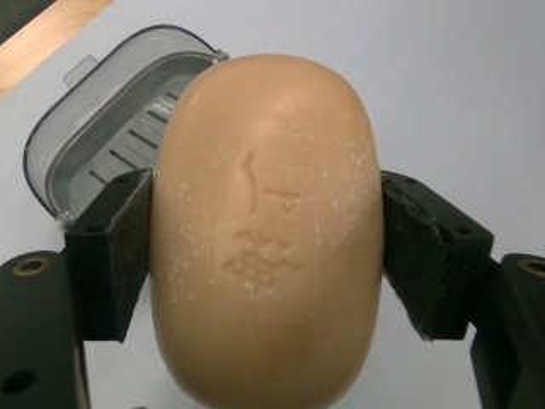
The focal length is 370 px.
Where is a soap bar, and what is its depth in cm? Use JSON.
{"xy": [266, 225], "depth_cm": 8.1}
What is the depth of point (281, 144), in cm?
8.7
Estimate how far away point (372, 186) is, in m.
0.093
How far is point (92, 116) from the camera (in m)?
0.211
